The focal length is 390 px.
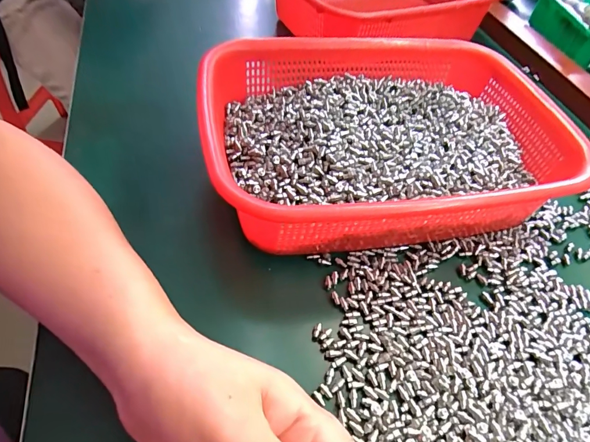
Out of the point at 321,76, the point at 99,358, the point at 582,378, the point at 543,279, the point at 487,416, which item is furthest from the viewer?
the point at 321,76

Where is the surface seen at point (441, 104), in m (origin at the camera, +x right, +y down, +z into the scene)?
(0.141, -0.111, 0.366)

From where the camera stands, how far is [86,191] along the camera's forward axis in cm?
25.1

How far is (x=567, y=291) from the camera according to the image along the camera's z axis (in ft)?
0.936

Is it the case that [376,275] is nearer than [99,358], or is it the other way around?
[99,358]

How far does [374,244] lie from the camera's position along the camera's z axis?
289mm

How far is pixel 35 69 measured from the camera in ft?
2.782

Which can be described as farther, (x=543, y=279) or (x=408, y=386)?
(x=543, y=279)

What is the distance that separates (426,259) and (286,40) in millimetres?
227

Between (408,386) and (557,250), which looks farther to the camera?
(557,250)

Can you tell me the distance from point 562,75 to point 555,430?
49.2 cm

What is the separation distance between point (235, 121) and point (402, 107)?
15.8 cm

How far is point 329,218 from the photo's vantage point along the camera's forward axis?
223 millimetres

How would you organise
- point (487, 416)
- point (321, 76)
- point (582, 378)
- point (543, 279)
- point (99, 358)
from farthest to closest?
point (321, 76) → point (543, 279) → point (582, 378) → point (487, 416) → point (99, 358)

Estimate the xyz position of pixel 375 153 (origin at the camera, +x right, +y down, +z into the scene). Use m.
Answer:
(0.065, -0.054, 0.311)

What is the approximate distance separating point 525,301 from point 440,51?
0.252 meters

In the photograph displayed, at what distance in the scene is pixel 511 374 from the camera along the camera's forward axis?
240 millimetres

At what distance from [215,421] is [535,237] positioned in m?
0.296

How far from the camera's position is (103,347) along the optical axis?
7.09 inches

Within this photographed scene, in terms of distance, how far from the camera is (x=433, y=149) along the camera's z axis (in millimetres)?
322

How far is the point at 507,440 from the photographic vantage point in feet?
0.673

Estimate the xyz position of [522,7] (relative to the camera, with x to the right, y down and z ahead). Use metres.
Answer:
(0.409, -0.382, 0.683)

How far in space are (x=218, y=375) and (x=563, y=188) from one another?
255 mm
